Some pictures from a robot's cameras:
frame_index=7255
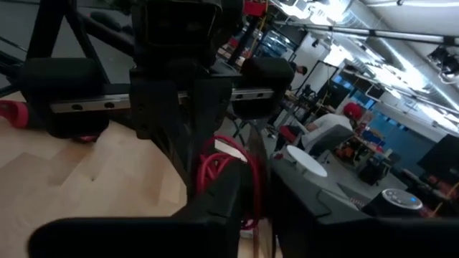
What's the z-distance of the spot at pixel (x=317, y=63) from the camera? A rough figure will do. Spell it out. Four hundred ninety-six centimetres
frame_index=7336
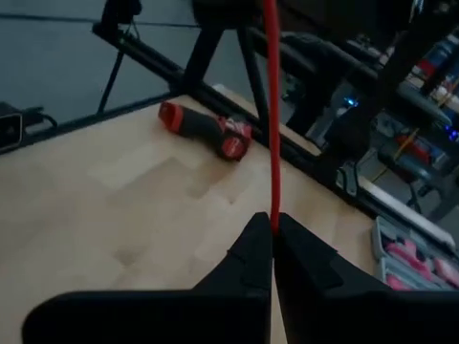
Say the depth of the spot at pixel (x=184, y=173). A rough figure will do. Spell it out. Forty-nine centimetres
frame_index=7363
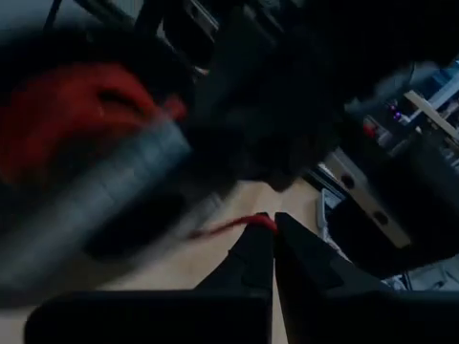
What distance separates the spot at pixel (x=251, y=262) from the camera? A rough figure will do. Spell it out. Seven centimetres
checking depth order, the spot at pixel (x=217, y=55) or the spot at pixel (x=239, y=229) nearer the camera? The spot at pixel (x=217, y=55)
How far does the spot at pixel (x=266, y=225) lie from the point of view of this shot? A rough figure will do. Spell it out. Nine centimetres
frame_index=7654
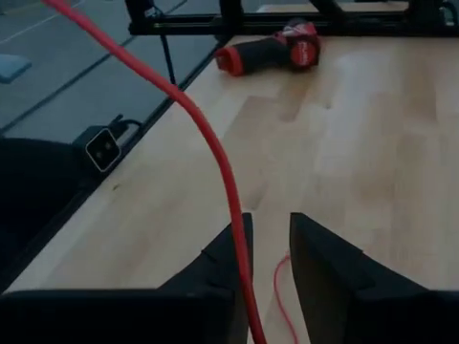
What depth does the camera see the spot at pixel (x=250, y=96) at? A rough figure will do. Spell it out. Forty-eight centimetres
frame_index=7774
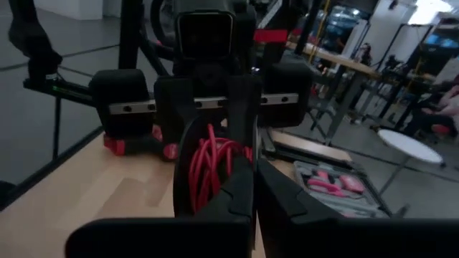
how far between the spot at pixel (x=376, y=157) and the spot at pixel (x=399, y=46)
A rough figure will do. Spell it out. Two hundred fifty-nine centimetres
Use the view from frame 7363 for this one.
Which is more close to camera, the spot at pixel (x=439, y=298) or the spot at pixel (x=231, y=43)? The spot at pixel (x=439, y=298)
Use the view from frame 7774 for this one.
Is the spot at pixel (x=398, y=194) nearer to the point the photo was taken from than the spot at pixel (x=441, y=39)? Yes
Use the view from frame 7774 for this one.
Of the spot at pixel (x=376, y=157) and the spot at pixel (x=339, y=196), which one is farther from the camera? The spot at pixel (x=376, y=157)
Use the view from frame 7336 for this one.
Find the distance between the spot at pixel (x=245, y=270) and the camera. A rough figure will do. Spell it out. Six centimetres
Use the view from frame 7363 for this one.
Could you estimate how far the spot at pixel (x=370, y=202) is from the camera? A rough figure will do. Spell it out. Thirteen centimetres
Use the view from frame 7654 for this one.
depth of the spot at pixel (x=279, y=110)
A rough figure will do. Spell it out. Forty-four centimetres
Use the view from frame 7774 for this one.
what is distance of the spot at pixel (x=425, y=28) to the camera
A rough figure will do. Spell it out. Three hundred ninety-six centimetres
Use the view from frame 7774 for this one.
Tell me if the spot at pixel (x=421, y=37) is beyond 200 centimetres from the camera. Yes
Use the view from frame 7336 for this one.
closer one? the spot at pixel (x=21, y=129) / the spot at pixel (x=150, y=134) The spot at pixel (x=21, y=129)
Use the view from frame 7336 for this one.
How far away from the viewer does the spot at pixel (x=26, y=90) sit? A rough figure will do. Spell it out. One hundred seventy centimetres
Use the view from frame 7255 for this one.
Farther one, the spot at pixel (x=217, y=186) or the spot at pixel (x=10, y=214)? The spot at pixel (x=10, y=214)
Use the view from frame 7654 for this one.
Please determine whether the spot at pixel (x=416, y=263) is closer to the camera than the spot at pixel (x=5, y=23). Yes
